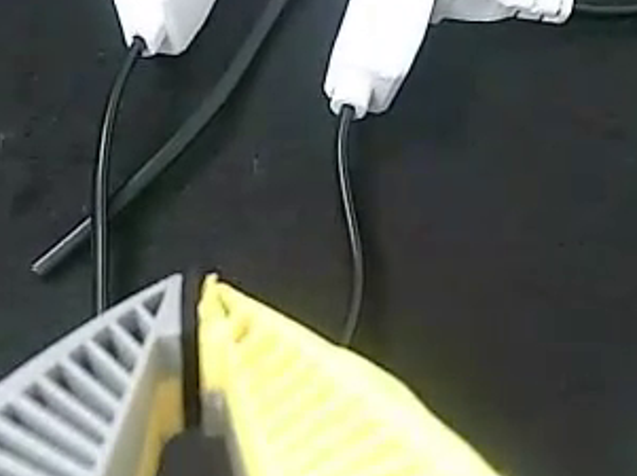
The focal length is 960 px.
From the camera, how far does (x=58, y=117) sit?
0.262m

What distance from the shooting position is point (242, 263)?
241 mm

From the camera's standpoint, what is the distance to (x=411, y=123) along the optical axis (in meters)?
0.260

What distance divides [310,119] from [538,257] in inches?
2.73

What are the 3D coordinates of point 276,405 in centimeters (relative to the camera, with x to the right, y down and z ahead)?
(-0.5, 1.8, 10.5)

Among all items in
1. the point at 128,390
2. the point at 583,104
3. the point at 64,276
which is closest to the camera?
the point at 128,390

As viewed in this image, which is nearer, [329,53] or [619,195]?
[619,195]

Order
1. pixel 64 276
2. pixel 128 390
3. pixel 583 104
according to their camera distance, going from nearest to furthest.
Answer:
pixel 128 390 → pixel 64 276 → pixel 583 104

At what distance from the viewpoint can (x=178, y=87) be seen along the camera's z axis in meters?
0.267

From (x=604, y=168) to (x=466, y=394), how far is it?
7.2cm

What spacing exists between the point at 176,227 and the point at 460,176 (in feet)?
0.244

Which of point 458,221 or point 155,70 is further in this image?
point 155,70

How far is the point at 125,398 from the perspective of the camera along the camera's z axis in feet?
0.336

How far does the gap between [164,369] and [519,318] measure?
0.135 metres

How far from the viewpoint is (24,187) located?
0.826 ft

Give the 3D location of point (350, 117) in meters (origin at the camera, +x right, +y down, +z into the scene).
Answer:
(0.008, -0.031, 0.250)

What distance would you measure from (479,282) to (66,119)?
11.9 cm

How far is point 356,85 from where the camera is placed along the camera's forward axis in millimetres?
247

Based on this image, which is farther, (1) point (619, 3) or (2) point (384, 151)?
(1) point (619, 3)

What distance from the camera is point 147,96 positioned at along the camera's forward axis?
0.266 metres

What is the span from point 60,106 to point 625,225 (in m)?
0.152

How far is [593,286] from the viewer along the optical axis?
23.8 centimetres

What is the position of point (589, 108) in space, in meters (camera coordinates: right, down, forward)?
(0.072, -0.035, 0.262)
